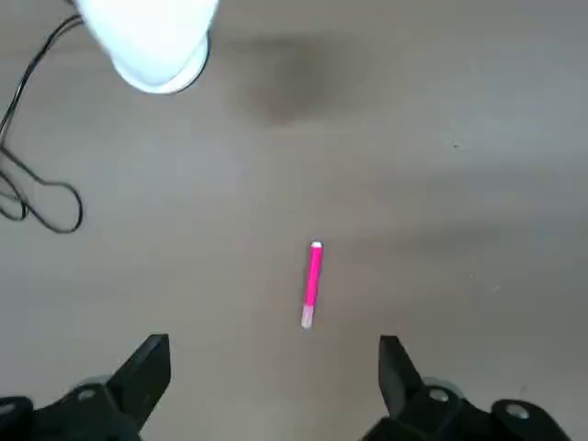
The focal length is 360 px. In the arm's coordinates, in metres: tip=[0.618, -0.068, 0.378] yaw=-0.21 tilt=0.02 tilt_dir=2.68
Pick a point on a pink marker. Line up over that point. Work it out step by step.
Pink marker: pixel (315, 253)
Spot straight below the gripper: (299, 228)
Offset right in the picture: about 0.024 m
Offset up in the picture: about -0.035 m
Picture right, in the arm's axes = (cos(yaw), sin(yaw)) = (cos(-0.21), sin(-0.21)) = (0.978, -0.208)
Picture up, in the arm's axes = (-sin(yaw), cos(yaw)) = (0.208, 0.978)
Move = offset right * picture right + offset up * picture up = 0.024 * (0.978, -0.208) + (-0.035) * (0.208, 0.978) = (0.016, -0.039) m
Target = tip + move = (0.618, -0.068) + (0.016, -0.039) = (0.634, -0.107) m
Distance to move = sqrt(0.016^2 + (-0.039)^2) = 0.042 m
Lined up to begin with (within 0.02 m)? 0.042 >= 0.02, so no
